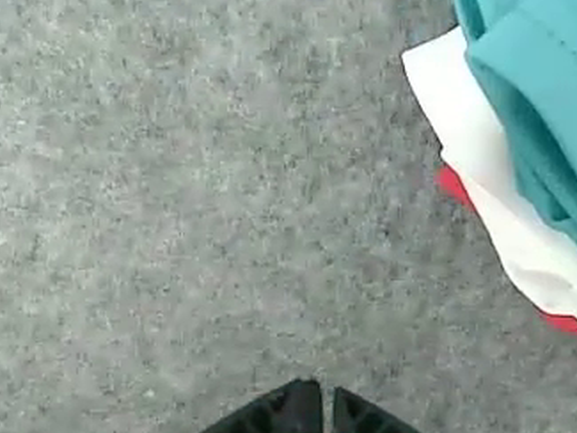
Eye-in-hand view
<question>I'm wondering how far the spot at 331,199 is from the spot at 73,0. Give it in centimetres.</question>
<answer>8.5 cm.</answer>
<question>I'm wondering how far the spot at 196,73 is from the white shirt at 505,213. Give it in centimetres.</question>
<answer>9.3 cm.</answer>
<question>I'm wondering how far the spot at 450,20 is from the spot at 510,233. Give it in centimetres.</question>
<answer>6.4 cm.</answer>
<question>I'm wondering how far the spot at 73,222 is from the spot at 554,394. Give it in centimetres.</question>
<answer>15.3 cm.</answer>
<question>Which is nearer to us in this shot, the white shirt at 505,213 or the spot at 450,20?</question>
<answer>The white shirt at 505,213.</answer>
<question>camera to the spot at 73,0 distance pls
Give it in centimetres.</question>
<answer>22.1 cm.</answer>
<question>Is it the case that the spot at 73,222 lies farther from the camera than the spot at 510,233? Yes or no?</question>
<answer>Yes.</answer>
